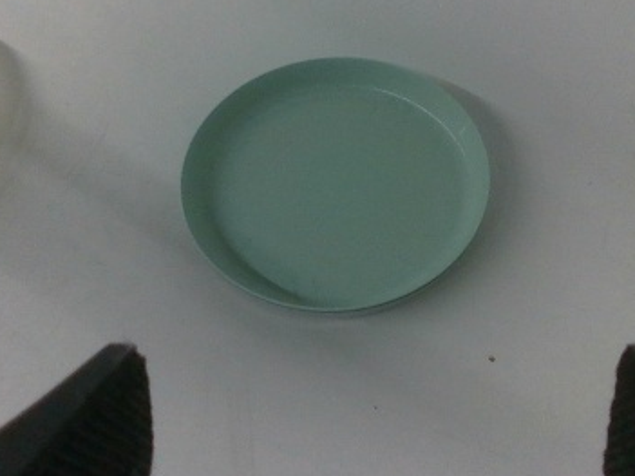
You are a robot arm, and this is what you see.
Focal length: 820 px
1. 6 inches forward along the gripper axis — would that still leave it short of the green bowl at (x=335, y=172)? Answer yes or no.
yes
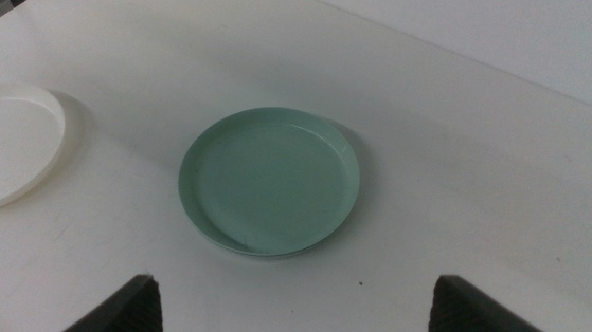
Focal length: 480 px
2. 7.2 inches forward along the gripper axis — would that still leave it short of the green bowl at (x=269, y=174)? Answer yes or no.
yes
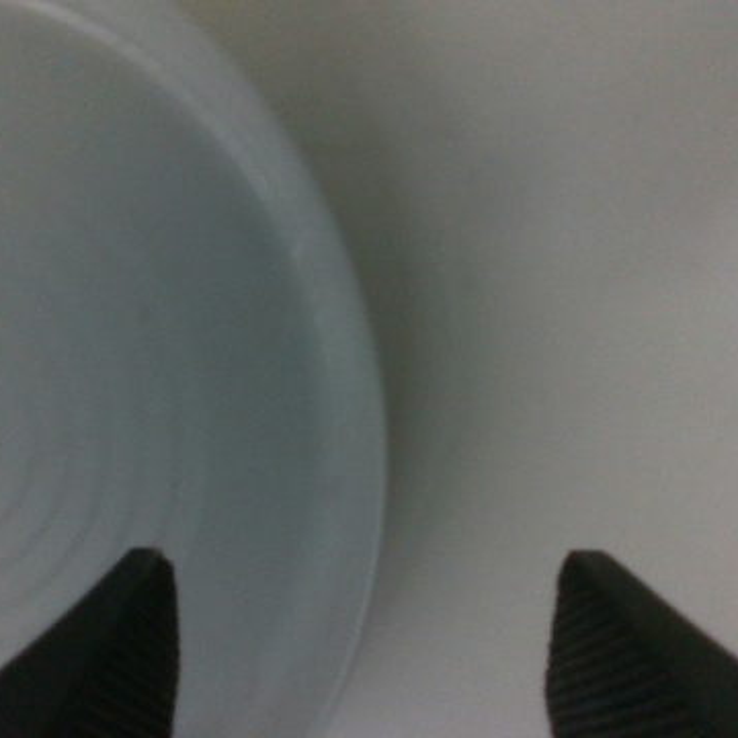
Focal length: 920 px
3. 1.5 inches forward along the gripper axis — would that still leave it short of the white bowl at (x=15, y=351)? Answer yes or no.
yes
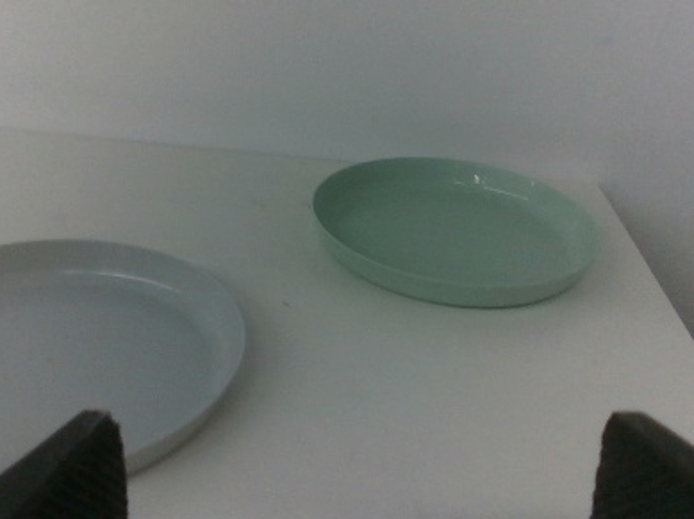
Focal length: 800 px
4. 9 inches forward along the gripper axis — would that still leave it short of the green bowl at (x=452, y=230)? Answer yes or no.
yes
